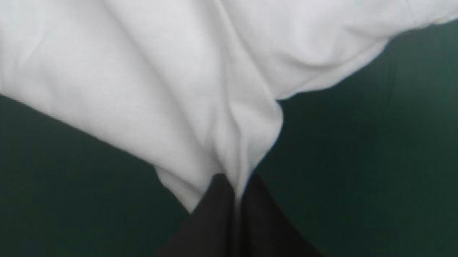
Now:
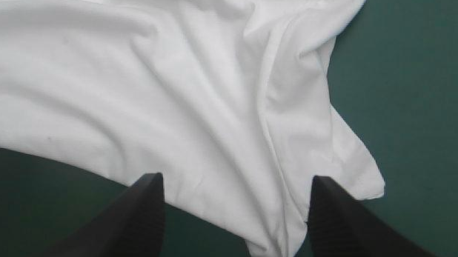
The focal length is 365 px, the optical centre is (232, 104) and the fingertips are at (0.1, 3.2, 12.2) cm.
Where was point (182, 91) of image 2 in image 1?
out of view
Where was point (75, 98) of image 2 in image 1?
out of view
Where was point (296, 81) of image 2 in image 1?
out of view
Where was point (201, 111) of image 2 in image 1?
out of view
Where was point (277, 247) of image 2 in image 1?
[216, 166]
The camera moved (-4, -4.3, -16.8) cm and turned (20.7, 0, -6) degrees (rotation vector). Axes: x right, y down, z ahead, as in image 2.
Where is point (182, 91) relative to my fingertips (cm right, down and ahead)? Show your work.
In image 1: out of view, so can't triangulate
Depth by eye ≈ 32.6 cm
Right of the camera = (x − centre x) × depth ÷ focal length = (182 − 232) × 32.6 ÷ 365 = -4.5 cm
Down from the camera = (y − centre y) × depth ÷ focal length = (91 − 104) × 32.6 ÷ 365 = -1.2 cm
Offset = (right, down, depth) − fingertips = (-4.5, -1.2, 32.6) − (0.1, 3.2, 12.2) = (-4.6, -4.4, 20.4) cm
Is that point where the fingertips would close? no
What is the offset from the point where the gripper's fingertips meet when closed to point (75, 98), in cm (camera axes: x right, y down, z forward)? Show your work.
In image 1: out of view, so can't triangulate
Depth by eye ≈ 34.4 cm
Right of the camera = (x − centre x) × depth ÷ focal length = (75 − 232) × 34.4 ÷ 365 = -14.8 cm
Down from the camera = (y − centre y) × depth ÷ focal length = (98 − 104) × 34.4 ÷ 365 = -0.6 cm
Offset = (right, down, depth) − fingertips = (-14.8, -0.6, 34.4) − (0.1, 3.2, 12.2) = (-14.9, -3.8, 22.2) cm
Is that point where the fingertips would close? no
